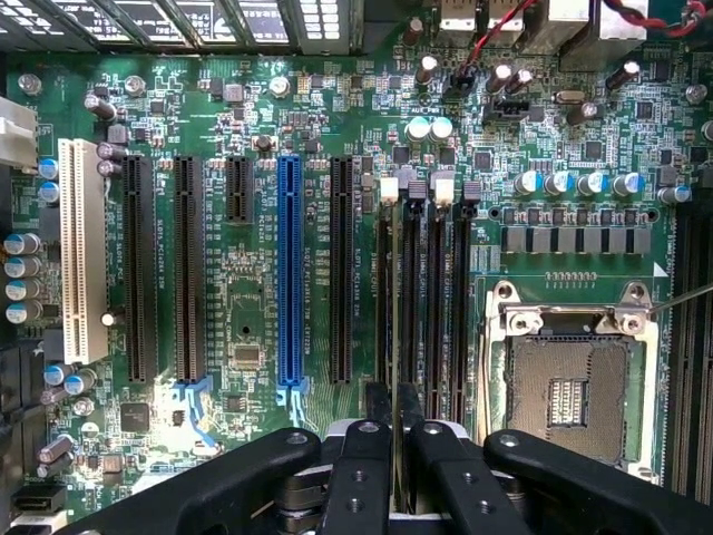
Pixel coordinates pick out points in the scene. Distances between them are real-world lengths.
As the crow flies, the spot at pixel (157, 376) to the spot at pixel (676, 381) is 21.8 cm.
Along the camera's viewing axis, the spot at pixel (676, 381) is 18.3 cm out.
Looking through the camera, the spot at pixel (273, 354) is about 18.2 cm away.
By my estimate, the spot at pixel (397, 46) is 17.6 cm from the camera.
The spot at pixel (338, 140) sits 17.7 cm from the camera.
